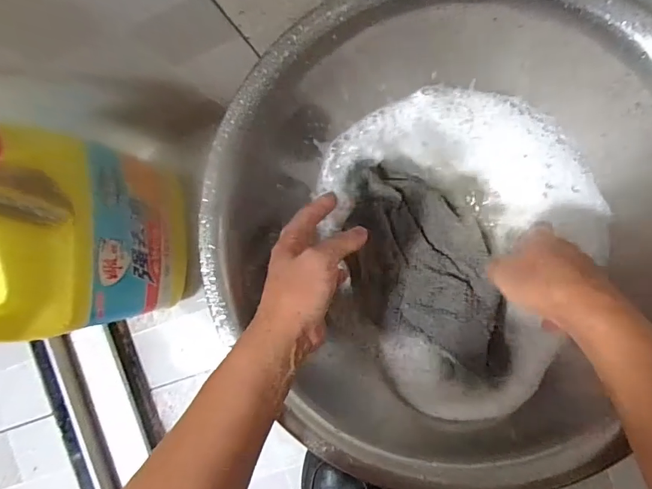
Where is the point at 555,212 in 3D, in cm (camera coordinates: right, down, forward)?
(26.1, -3.6, 47.4)

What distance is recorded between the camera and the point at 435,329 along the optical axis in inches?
19.17

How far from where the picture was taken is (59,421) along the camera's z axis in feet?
1.906

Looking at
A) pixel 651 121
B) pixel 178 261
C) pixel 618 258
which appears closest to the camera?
pixel 651 121

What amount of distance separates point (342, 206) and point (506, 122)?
0.208m

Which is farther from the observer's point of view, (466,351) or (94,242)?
(466,351)

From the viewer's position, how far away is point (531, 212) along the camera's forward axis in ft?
1.571

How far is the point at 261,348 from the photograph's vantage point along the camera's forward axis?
13.33 inches

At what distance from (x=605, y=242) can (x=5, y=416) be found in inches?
30.82

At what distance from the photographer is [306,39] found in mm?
397

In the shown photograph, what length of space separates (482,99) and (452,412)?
1.152ft

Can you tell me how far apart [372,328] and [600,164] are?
0.308 metres

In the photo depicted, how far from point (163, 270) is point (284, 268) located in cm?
20.6

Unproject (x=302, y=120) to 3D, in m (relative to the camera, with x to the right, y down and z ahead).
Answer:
(-0.023, -0.133, 0.479)

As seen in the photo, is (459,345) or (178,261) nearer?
(459,345)

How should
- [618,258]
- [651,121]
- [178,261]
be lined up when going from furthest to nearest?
[178,261] > [618,258] > [651,121]

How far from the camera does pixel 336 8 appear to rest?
0.391 meters

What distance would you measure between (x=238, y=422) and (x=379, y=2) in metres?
0.366

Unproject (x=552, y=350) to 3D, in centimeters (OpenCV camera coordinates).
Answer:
(25.2, 11.8, 45.6)

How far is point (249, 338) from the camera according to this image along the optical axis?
0.345 metres

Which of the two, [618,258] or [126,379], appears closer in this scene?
[618,258]

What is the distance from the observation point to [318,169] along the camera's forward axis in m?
0.527

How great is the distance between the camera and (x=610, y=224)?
1.475 feet
